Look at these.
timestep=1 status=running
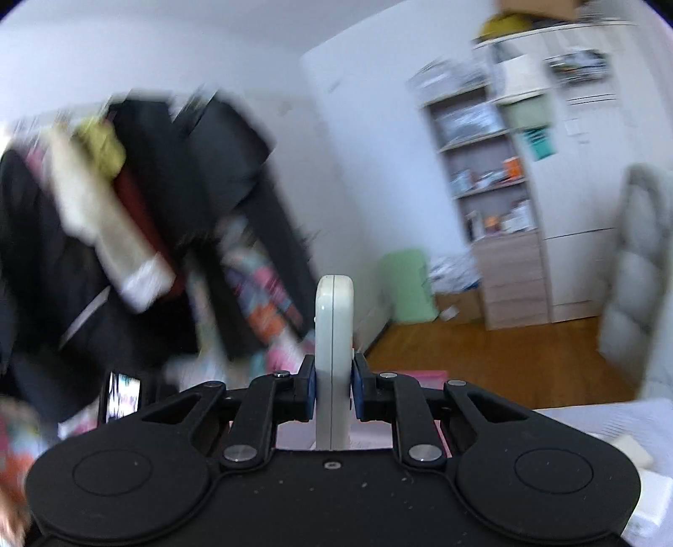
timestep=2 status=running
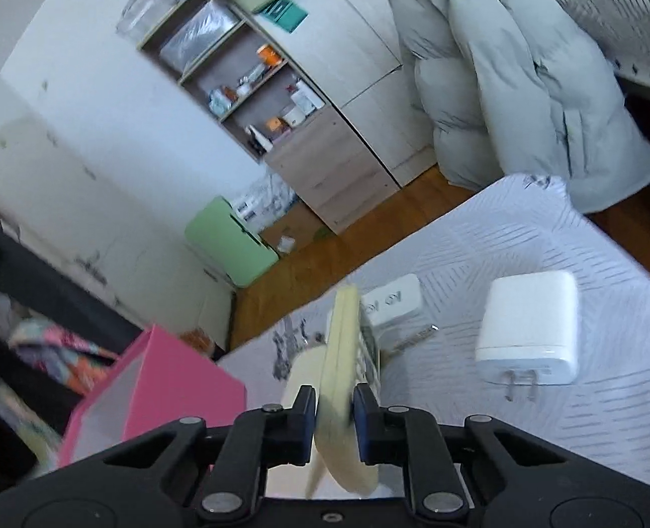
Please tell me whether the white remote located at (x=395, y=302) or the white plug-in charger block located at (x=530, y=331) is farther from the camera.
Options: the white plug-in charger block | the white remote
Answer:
the white remote
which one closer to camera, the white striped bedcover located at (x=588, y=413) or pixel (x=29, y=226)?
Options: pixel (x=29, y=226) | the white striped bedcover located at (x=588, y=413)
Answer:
the white striped bedcover located at (x=588, y=413)
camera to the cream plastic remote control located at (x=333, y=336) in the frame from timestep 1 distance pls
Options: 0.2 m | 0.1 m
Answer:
0.1 m
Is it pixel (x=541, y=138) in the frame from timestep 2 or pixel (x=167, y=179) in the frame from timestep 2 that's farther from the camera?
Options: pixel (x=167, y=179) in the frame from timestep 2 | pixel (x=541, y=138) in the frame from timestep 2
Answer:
pixel (x=167, y=179) in the frame from timestep 2
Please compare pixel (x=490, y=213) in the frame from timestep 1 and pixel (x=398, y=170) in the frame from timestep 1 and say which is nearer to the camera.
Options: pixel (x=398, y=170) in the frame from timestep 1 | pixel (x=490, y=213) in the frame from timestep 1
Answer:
pixel (x=490, y=213) in the frame from timestep 1
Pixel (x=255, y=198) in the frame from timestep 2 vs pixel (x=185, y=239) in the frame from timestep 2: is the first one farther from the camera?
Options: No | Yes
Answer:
No
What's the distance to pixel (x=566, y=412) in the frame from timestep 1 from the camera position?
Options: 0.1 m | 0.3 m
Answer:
0.3 m
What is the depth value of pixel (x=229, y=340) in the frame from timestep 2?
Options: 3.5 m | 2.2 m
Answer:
2.2 m
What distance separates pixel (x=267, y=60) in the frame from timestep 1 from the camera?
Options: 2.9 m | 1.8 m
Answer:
1.8 m
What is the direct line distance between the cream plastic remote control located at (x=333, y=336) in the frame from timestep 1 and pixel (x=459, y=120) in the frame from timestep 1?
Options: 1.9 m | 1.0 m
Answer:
1.9 m
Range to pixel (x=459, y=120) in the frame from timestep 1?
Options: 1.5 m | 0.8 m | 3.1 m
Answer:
1.5 m
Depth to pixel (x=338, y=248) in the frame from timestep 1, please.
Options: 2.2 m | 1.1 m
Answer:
2.2 m
